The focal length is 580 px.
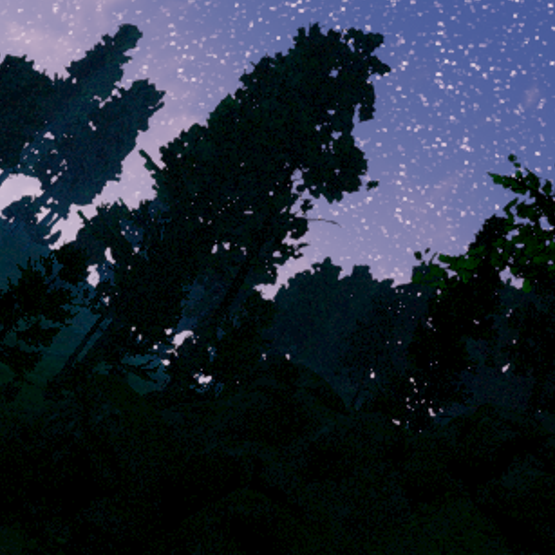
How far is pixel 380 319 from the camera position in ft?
261

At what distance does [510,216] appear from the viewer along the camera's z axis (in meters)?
5.42

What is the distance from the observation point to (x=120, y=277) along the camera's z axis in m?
67.1

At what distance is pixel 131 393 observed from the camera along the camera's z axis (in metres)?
22.0

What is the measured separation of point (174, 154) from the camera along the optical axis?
252ft

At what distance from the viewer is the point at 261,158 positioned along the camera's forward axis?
72.2m

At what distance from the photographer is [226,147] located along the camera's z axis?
73.5 metres

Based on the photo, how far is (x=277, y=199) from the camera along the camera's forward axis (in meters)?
66.8
